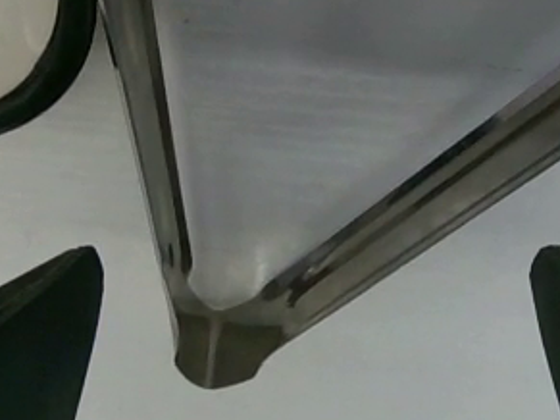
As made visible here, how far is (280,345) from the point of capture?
0.707ft

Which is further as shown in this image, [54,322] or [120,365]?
[120,365]

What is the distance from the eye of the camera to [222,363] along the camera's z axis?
21.8 cm

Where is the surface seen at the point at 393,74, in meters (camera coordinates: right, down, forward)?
(0.023, -0.028, 0.152)

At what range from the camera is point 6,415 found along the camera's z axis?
0.109 meters

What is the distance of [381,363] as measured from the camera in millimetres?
240

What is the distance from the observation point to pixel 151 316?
0.228m

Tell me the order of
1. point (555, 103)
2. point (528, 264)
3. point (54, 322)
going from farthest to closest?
1. point (528, 264)
2. point (555, 103)
3. point (54, 322)

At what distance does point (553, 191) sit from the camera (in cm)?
17.5

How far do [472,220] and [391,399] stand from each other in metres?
0.095

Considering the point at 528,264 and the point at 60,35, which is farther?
the point at 528,264

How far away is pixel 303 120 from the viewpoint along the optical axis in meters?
0.164

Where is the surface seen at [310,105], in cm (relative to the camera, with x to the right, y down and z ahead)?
(0.7, -2.2, 16.0)

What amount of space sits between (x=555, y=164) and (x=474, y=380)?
0.330 ft

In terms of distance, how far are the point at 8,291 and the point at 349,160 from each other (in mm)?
82

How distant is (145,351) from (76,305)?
0.110 m

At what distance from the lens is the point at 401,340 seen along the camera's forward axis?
229 millimetres

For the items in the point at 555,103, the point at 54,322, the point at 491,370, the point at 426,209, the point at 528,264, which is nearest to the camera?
the point at 54,322

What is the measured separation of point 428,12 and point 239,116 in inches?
1.85

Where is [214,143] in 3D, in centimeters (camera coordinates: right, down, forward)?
(-1.4, -1.5, 17.1)

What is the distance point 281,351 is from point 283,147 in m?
0.089

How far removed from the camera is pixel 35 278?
12.3 centimetres

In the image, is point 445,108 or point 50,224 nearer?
point 445,108
